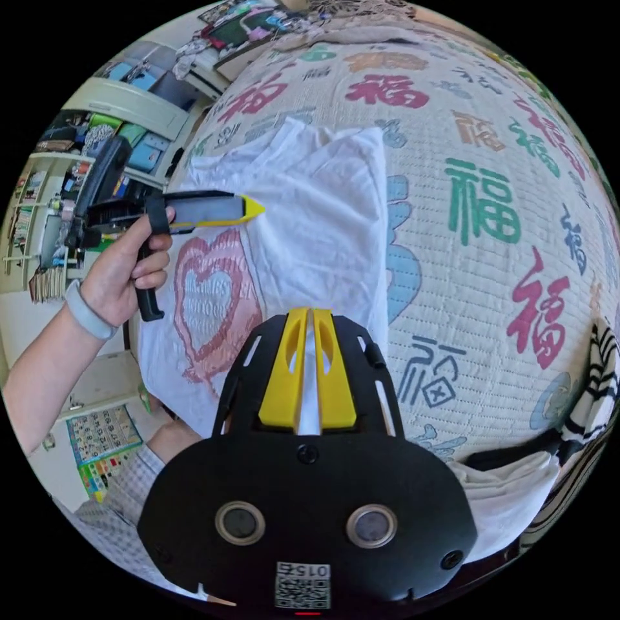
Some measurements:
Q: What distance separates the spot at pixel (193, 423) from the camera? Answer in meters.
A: 0.332
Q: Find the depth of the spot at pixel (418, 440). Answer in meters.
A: 0.161
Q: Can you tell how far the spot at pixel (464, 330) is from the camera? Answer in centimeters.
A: 14.0
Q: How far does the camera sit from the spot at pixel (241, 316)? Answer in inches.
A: 9.4
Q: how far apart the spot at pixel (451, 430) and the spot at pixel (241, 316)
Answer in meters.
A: 0.305
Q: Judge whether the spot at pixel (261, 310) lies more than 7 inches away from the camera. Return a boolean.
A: true
